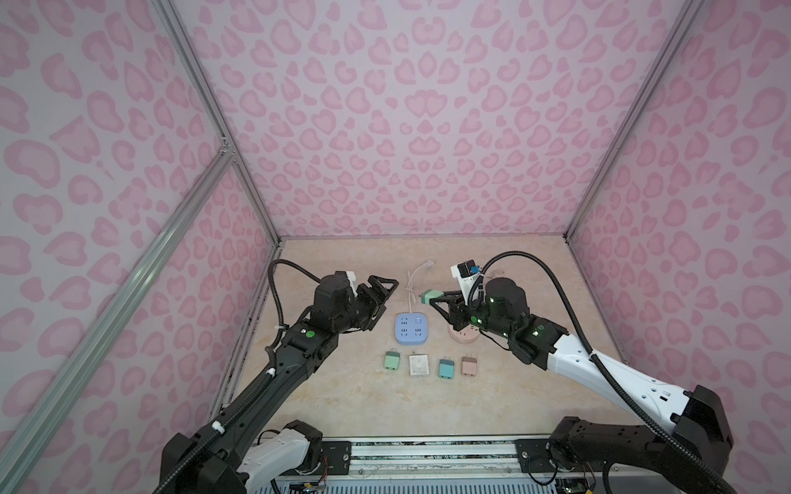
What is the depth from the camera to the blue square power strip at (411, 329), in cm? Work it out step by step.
Physical size ≈ 9.8 cm
Opposite edges: (411, 313), (411, 345)
Apparent size = 345 - 313 = 32 px
Focal length ≈ 310 px
Distance = focal length · physical size / apparent size = 310 · 9.8 / 32 = 94.9 cm
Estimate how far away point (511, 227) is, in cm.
124.7
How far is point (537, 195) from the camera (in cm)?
112.3
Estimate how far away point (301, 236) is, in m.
1.263
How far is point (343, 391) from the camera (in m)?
0.854
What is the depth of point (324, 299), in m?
0.576
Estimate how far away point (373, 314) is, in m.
0.685
